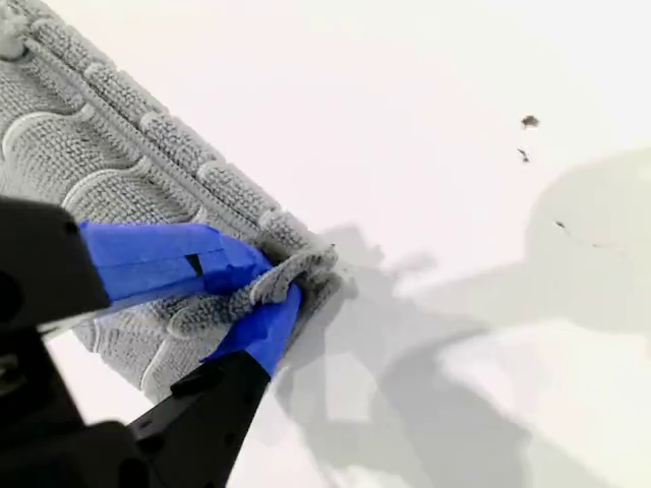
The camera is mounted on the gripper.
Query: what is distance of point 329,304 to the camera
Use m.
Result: 0.177 m
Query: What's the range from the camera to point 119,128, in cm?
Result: 14.5 cm
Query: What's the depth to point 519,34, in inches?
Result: 4.9 in
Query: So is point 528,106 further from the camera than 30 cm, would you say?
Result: no
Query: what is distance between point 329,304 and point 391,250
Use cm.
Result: 3.5 cm
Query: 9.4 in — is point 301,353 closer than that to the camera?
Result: yes
